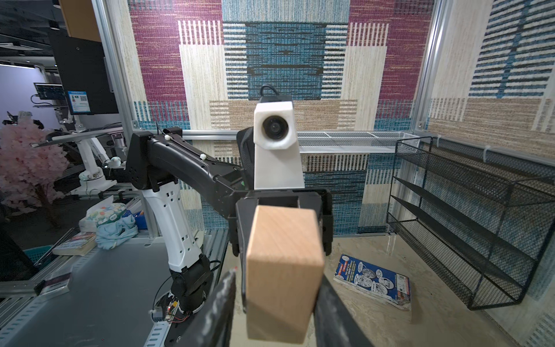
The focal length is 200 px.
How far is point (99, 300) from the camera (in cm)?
55.0
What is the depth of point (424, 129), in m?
0.70
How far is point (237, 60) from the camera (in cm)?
63.3
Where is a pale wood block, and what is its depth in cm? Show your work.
Location: (286, 262)
Edges: (246, 271), (321, 278)
Size in the image = √((321 - 246)² + (278 - 271)²) = 75 px
Physical size ≈ 2.9 cm
Distance from the camera = focal length × physical size / size in the image = 200 × 2.9 / 75 = 7.7 cm
